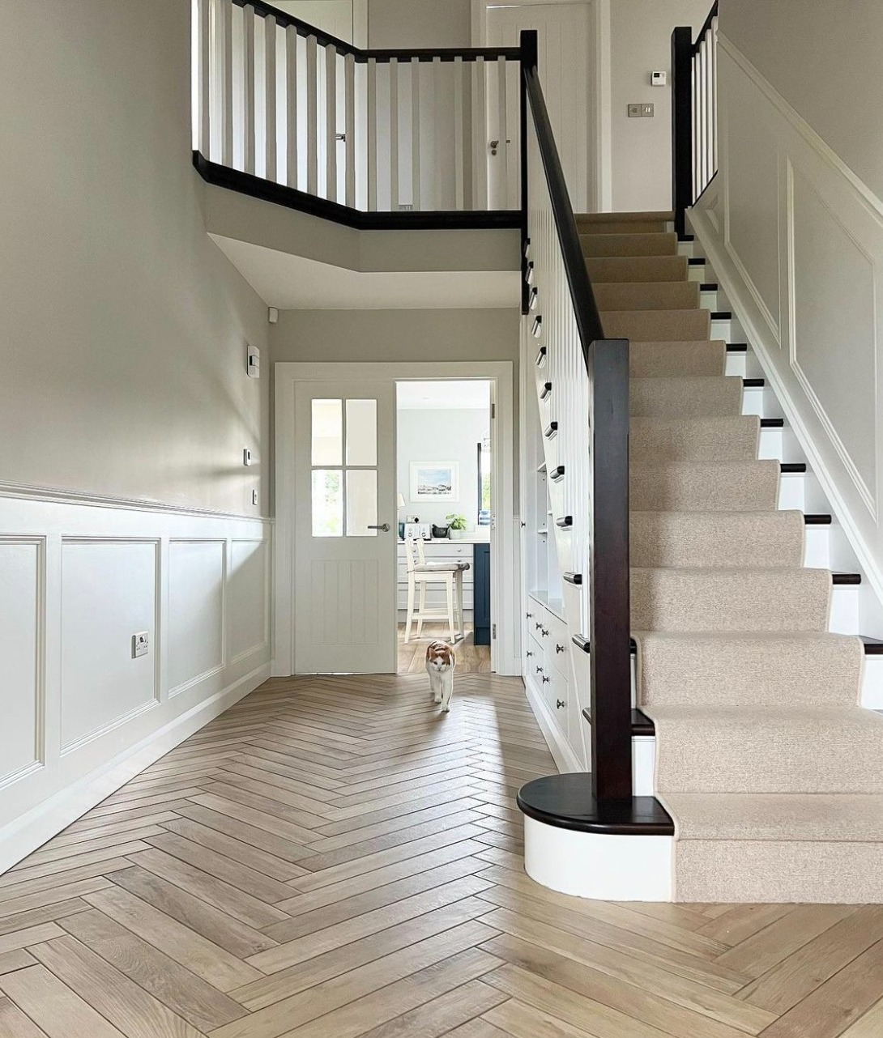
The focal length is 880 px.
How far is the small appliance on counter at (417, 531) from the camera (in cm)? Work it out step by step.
Edges: (398, 530), (431, 531)
Actual size ≈ 37.6 cm
Apparent size = √((431 - 398)² + (531 - 530)²) = 33 px
Depth = focal length · actual size / apparent size = 880 · 37.6 / 33 = 1002.7 cm
